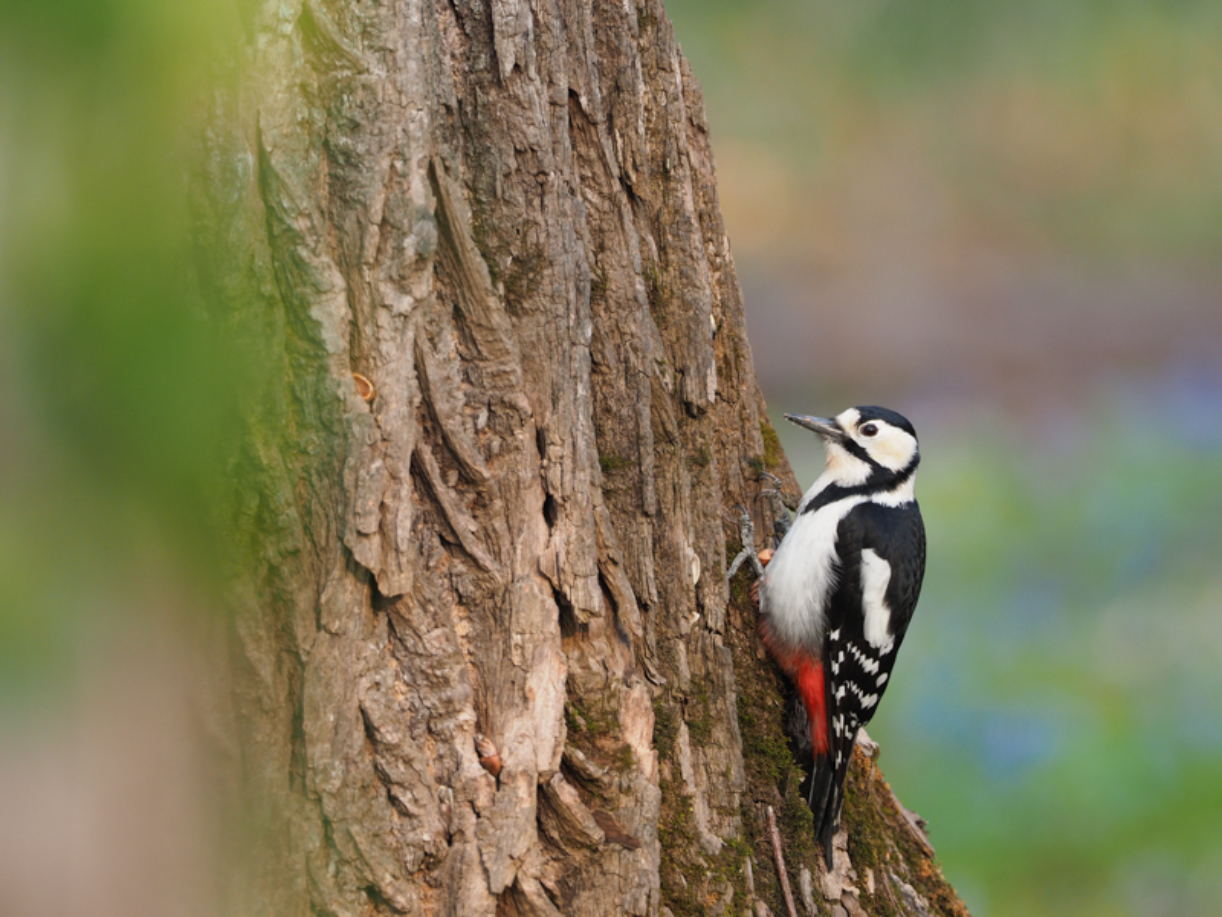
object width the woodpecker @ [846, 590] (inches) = 3
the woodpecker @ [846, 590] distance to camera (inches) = 24
